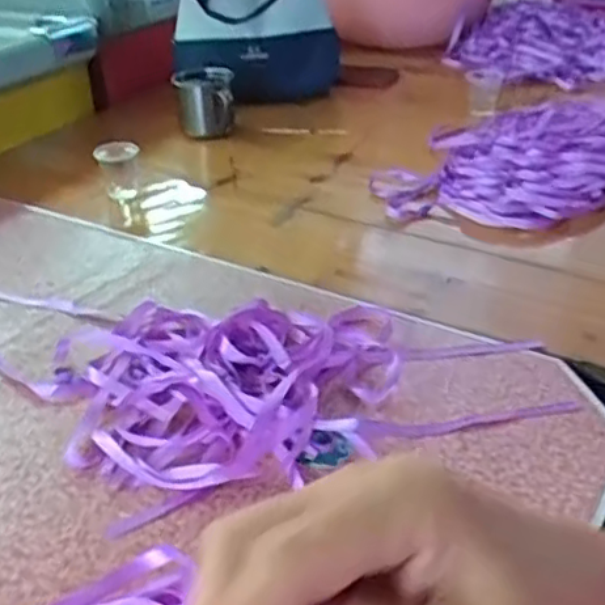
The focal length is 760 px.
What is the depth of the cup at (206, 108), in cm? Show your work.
Edge pixels: (205, 67), (205, 139)
True span ≈ 10.4 cm
Span in pixels = 139 - 67 = 72 px
Distance = focal length × true span / span in pixels = 760 × 10.4 / 72 = 109.8 cm
